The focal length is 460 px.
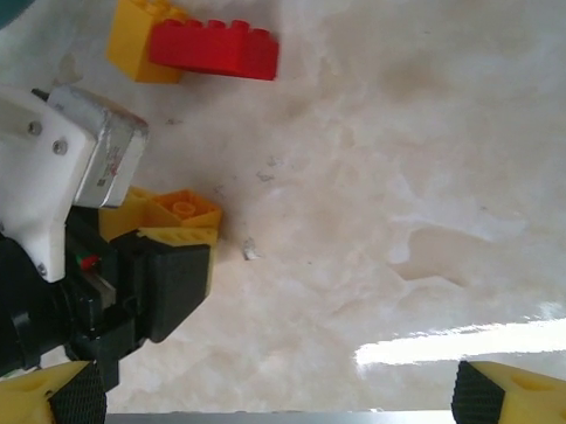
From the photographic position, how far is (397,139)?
0.685 ft

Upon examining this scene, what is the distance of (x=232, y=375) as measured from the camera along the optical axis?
12.07 inches

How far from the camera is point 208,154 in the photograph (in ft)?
0.92

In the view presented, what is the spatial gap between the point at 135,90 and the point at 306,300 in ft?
0.60

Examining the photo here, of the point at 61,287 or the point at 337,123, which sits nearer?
the point at 61,287

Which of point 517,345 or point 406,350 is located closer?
point 517,345

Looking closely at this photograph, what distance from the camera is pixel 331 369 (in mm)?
256

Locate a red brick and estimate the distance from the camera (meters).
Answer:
[216,48], 0.219 meters

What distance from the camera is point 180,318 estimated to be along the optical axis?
243 mm

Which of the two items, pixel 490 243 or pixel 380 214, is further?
pixel 380 214

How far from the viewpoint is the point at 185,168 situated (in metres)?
0.29

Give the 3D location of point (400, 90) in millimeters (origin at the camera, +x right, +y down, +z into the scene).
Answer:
(52, -54, 203)

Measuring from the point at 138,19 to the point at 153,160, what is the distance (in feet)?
0.31

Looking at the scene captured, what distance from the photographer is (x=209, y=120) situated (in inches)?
10.79

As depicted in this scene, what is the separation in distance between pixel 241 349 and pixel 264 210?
9.7 centimetres

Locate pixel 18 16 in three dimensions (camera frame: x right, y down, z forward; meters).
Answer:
(-0.223, -0.164, 0.379)

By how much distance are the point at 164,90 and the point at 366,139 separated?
0.473ft

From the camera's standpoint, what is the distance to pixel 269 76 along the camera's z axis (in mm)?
237
